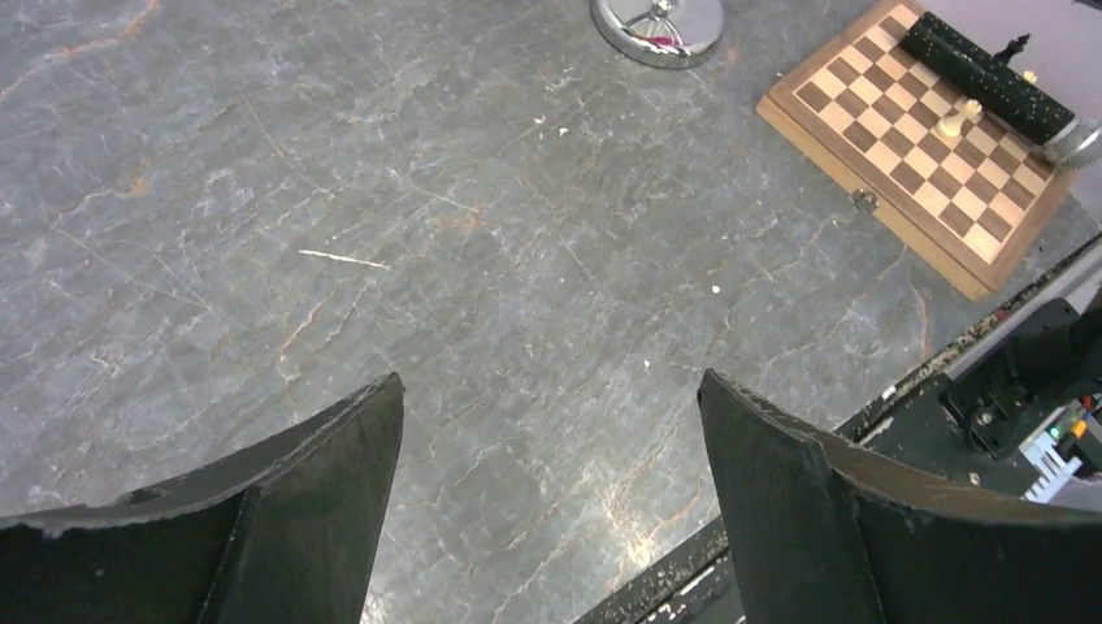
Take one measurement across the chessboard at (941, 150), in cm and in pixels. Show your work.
Actual size ~ 28.7 cm
Opposite edges: (825, 47), (1037, 235)
Size in the image = sqrt((1037 - 825)**2 + (235 - 47)**2) = 283 px
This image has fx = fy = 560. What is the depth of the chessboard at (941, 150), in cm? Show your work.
Distance = focal length * actual size / size in the image = 560 * 28.7 / 283 = 56.8 cm
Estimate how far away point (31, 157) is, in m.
0.424
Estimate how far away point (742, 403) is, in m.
0.117
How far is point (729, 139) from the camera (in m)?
0.562
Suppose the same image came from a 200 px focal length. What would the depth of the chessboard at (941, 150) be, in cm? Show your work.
Distance = focal length * actual size / size in the image = 200 * 28.7 / 283 = 20.3 cm
